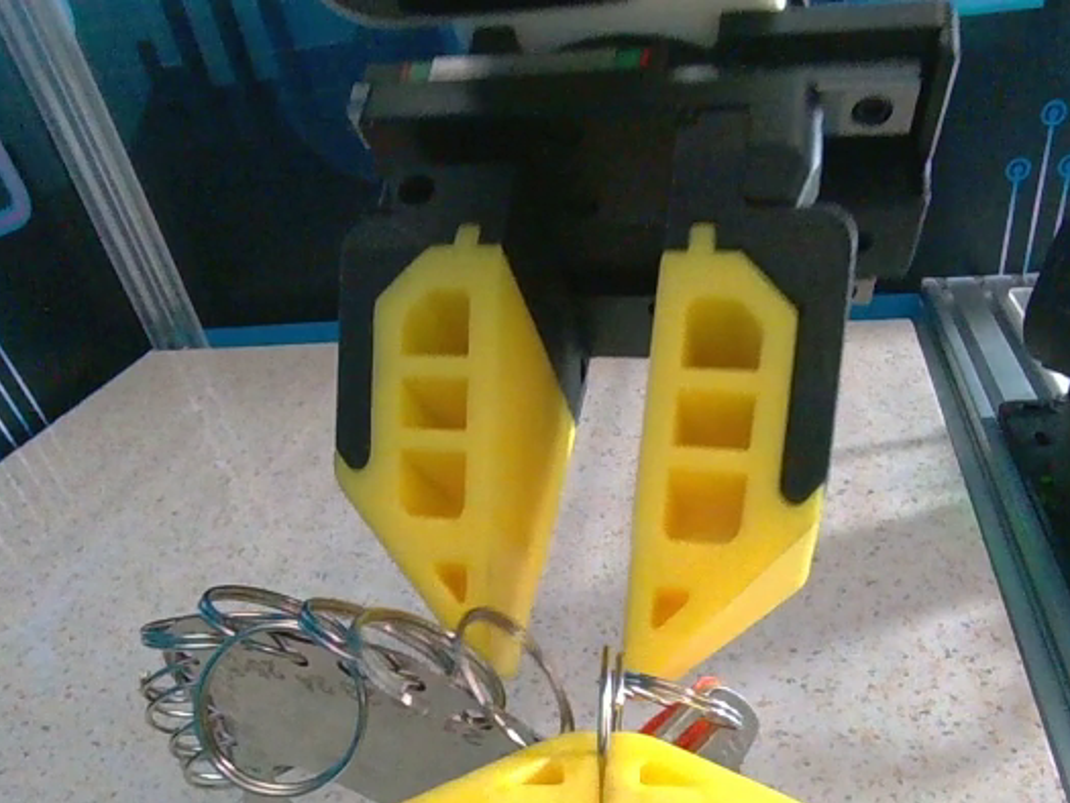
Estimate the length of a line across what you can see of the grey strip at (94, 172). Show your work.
Physical span: about 5.2 cm
Edge pixels: (75, 182), (128, 156)
Apparent span = sqrt((128 - 75)^2 + (182 - 156)^2) = 59 px
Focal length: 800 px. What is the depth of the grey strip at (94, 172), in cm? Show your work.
Distance = focal length * physical span / apparent span = 800 * 5.2 / 59 = 70.5 cm
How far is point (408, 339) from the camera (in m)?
0.12
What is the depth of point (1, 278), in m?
0.65
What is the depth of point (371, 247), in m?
0.12
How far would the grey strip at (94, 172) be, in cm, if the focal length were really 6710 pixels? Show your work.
Distance = focal length * physical span / apparent span = 6710 * 5.2 / 59 = 591.4 cm
